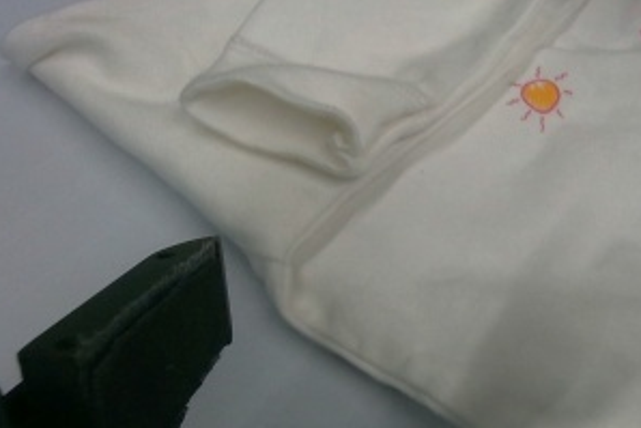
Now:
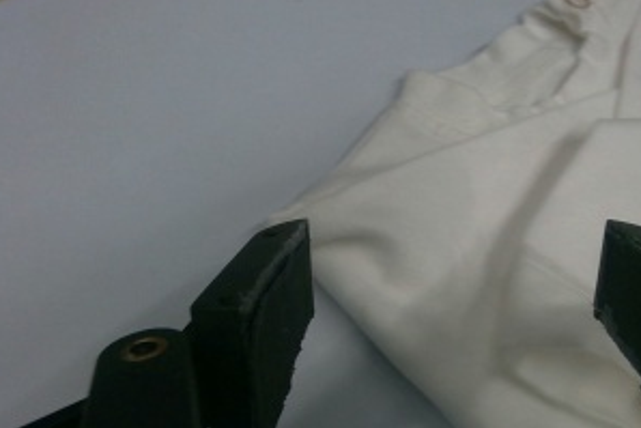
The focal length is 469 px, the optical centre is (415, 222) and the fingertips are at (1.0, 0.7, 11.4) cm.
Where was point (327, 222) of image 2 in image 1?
[64, 33]
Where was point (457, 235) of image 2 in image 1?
[185, 43]
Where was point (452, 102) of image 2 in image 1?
out of view
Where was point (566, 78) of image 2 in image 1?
out of view
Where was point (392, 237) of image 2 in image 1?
[122, 46]
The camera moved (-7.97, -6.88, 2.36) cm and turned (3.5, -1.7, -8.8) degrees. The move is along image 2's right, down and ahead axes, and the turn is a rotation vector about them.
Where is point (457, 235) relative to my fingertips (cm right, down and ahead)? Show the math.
Match in image 1: (185, 43)
Lens distortion: small
Without the rotation = (185, 43) rotated by (-3.5, 1.7, 8.8) degrees = (234, 47)
Disparity in x = 234 - 457 = -223 px
Pixels from centre = 234 - 415 = -181 px
Depth = (focal length × move right - pixels from centre × move ahead) / disparity = (469 × (-7.97) - (-181) × 2.36) / (-223) = (-3737.93 - (-427.16)) / (-223) = -3310.77 / (-223) = 14.8 cm
Right of the camera = (x - centre x) × depth / focal length = (457 - 415) × 14.8 / 469 = 1.3 cm
Down from the camera = (y - centre y) × depth / focal length = (235 - 222) × 14.8 / 469 = 0.4 cm
From the fingertips = (right, down, depth) - fingertips = (1.3, 0.4, 14.8) - (1.0, 0.7, 11.4) = (0.3, -0.3, 3.4) cm
Between the fingers? no
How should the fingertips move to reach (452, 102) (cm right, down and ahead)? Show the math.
Match in image 1: out of view, so can't triangulate
Depth ≈ 17.5 cm
Right of the camera = (x - centre x) × depth / focal length = (452 - 415) × 17.5 / 469 = 1.4 cm
Down from the camera = (y - centre y) × depth / focal length = (102 - 222) × 17.5 / 469 = -4.5 cm
From the fingertips = (right, down, depth) - fingertips = (1.4, -4.5, 17.5) - (1.0, 0.7, 11.4) = (0.4, -5.2, 6.1) cm
Between the fingers? no
